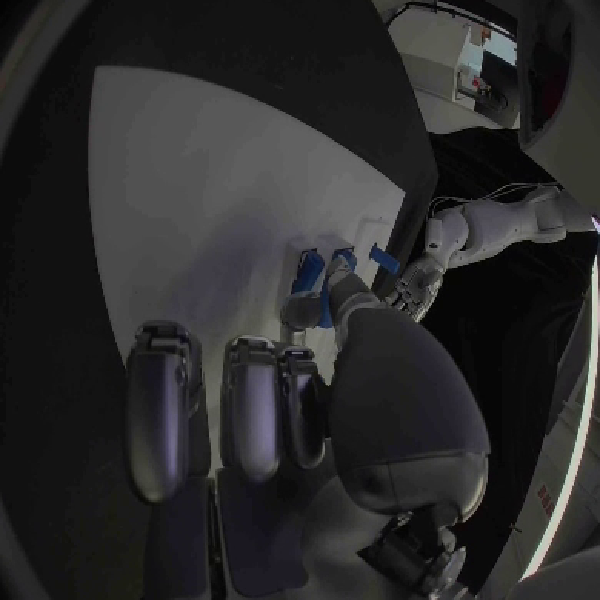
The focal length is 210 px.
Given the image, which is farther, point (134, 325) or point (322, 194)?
point (322, 194)

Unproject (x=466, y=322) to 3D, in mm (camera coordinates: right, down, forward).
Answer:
(806, 73, 800)

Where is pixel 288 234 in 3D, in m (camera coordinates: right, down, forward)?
(-0.008, -0.036, 0.142)

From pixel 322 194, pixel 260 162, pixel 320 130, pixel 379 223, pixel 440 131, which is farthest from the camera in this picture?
pixel 440 131

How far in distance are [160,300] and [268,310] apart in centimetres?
8.4

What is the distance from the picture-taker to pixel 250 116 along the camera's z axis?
8.6cm

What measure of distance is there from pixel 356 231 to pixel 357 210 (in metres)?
0.023

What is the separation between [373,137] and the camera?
0.568ft

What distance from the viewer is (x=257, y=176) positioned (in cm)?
10.5

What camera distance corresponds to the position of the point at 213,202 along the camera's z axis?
0.092 m

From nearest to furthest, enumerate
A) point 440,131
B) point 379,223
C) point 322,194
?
point 322,194, point 379,223, point 440,131

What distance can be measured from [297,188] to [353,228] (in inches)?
4.00

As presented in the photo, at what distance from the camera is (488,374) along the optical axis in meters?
0.701

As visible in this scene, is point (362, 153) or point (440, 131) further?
point (440, 131)

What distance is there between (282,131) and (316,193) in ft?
0.163

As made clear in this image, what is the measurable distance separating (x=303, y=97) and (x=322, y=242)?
0.097 meters

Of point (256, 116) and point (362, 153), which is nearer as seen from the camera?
point (256, 116)

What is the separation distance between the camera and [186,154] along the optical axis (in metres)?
0.073

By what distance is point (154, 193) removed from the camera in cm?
7.0

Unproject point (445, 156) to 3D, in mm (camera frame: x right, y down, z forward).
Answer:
(923, -783, 1036)

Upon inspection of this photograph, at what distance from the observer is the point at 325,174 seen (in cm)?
14.6

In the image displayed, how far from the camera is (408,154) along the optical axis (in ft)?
0.865

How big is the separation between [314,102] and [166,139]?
3.50 inches
